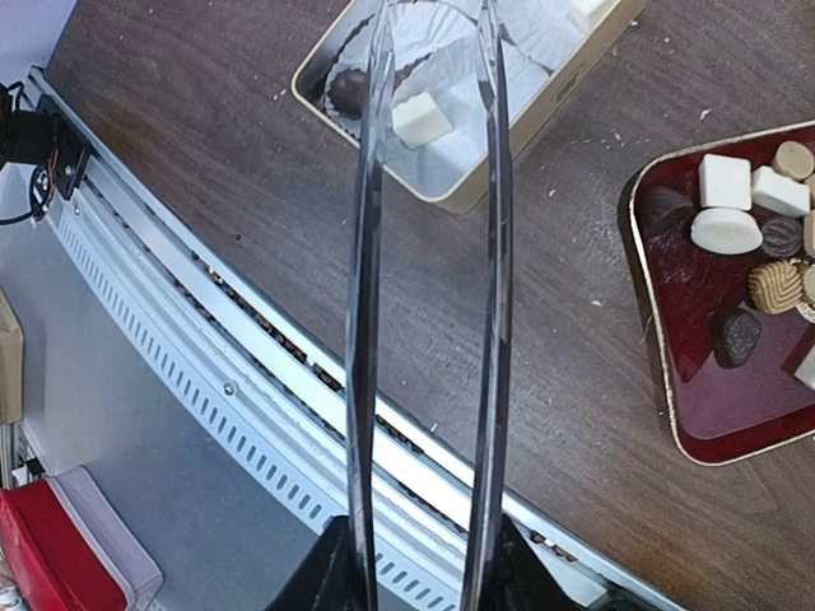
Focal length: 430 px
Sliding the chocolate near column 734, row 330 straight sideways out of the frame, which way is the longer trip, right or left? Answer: Left.
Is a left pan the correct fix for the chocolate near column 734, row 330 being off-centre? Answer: No.
